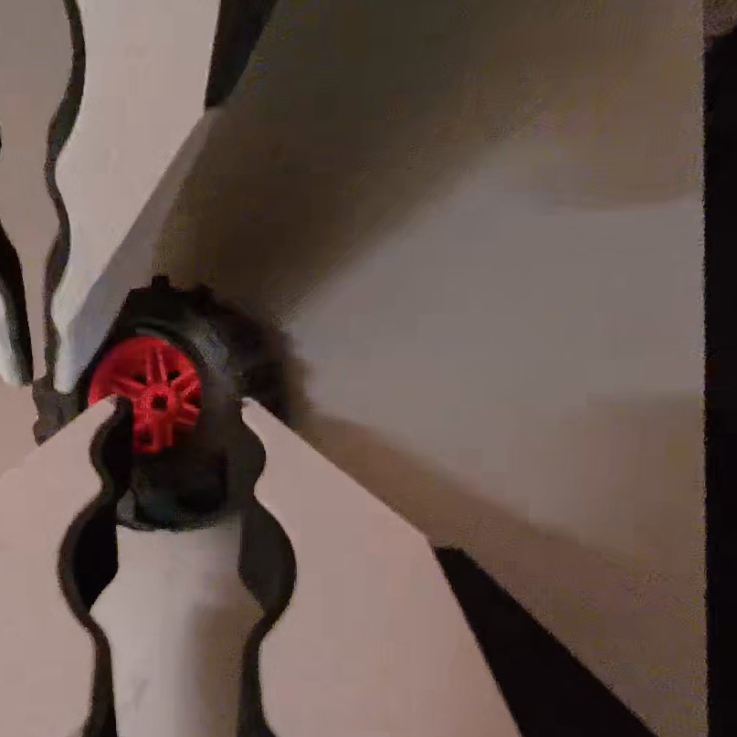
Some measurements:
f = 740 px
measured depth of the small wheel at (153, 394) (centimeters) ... 15.5
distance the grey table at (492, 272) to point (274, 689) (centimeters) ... 13.5
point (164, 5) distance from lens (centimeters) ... 10.7
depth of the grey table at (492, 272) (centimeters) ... 19.1
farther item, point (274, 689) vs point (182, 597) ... point (182, 597)
